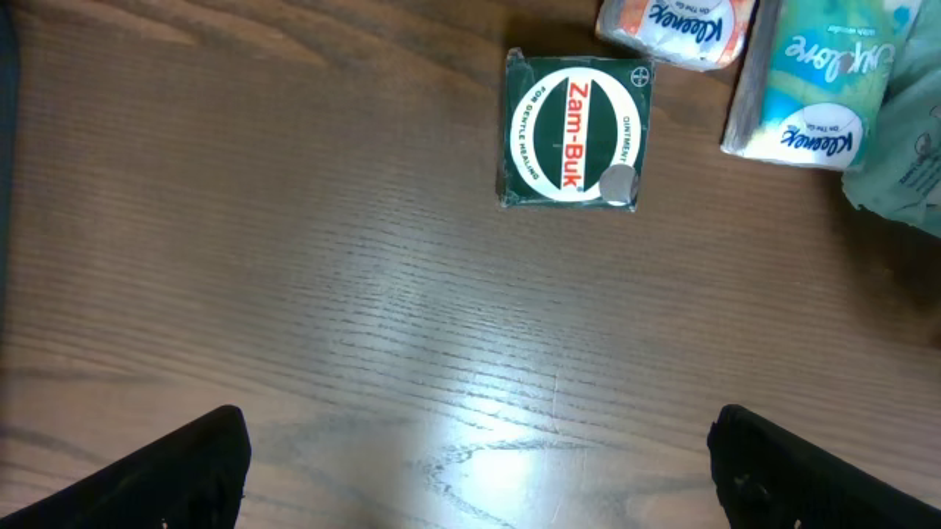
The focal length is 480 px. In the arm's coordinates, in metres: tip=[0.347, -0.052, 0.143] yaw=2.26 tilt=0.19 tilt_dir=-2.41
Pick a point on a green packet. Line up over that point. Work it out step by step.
Green packet: pixel (577, 122)
Where the gripper would land: (475, 254)
Offset right in the image ≈ 0.042 m
Offset up in the image ≈ 0.064 m
Image right, in the arm's axes = (cos(yaw), sin(yaw)) = (cos(2.26), sin(2.26)) = (-0.636, 0.772)
Image up, in the arm's axes = (-sin(yaw), cos(yaw)) = (-0.772, -0.636)
Move = offset right × image right + offset up × image up = 0.042 × (-0.636, 0.772) + 0.064 × (-0.772, -0.636) = (-0.076, -0.008) m
New position = tip + move = (0.347, -0.052) + (-0.076, -0.008) = (0.271, -0.060) m
Length of the move = √((-0.076)² + (-0.008)²) = 0.076 m
Lined up already (within 0.02 m)? 0.076 ≥ 0.02, so no
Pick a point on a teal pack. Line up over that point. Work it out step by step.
Teal pack: pixel (897, 190)
Where the gripper would land: (475, 254)
Offset right in the image ≈ 0.179 m
Offset up in the image ≈ 0.038 m
Image right, in the arm's axes = (cos(yaw), sin(yaw)) = (cos(2.26), sin(2.26)) = (-0.636, 0.772)
Image up, in the arm's axes = (-sin(yaw), cos(yaw)) = (-0.772, -0.636)
Move = offset right × image right + offset up × image up = 0.179 × (-0.636, 0.772) + 0.038 × (-0.772, -0.636) = (-0.143, 0.114) m
New position = tip + move = (0.347, -0.052) + (-0.143, 0.114) = (0.204, 0.062) m
Length of the move = √((-0.143)² + 0.114²) = 0.183 m
Lined up already (within 0.02 m)? 0.183 ≥ 0.02, so no
